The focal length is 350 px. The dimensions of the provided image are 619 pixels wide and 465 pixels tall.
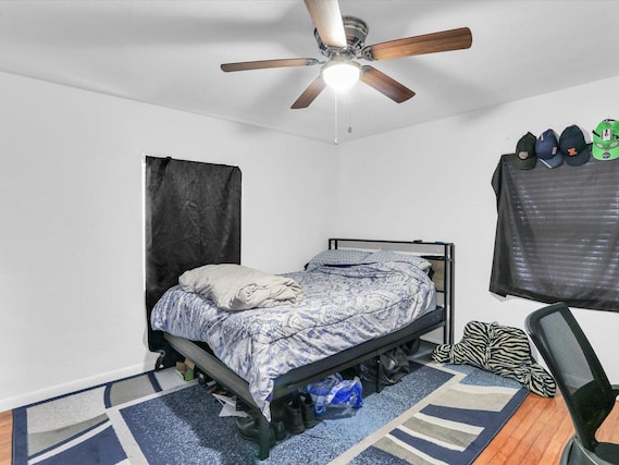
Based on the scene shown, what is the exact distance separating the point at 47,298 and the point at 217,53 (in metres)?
2.26

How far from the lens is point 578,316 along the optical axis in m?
2.78

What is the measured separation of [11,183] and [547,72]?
13.2 ft

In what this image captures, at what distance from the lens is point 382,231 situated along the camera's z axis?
13.8ft

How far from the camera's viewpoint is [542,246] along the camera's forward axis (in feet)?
9.69

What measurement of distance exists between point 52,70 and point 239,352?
2384mm

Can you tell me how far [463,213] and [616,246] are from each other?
1.22 meters

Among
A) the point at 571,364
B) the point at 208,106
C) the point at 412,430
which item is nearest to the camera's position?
the point at 571,364

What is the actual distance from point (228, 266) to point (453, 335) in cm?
242

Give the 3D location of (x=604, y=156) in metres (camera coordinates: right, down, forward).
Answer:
(2.23, -0.57, 2.58)

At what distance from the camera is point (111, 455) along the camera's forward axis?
79.6 inches

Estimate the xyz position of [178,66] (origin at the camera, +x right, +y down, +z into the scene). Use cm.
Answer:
(-92, -116, 244)

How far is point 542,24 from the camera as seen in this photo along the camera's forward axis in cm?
190

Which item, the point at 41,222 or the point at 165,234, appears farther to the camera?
the point at 165,234

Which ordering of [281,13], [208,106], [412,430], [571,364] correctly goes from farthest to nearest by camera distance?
[208,106]
[412,430]
[281,13]
[571,364]

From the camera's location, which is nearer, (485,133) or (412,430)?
(412,430)

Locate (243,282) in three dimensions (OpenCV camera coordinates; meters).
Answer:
(-0.47, 0.35, 2.45)

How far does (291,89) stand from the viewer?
9.26 feet

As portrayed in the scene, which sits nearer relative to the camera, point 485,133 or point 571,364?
point 571,364

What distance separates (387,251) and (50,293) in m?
3.19

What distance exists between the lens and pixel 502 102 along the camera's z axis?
10.4ft

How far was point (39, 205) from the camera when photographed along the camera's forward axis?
2665 millimetres

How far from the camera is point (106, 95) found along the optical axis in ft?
9.63
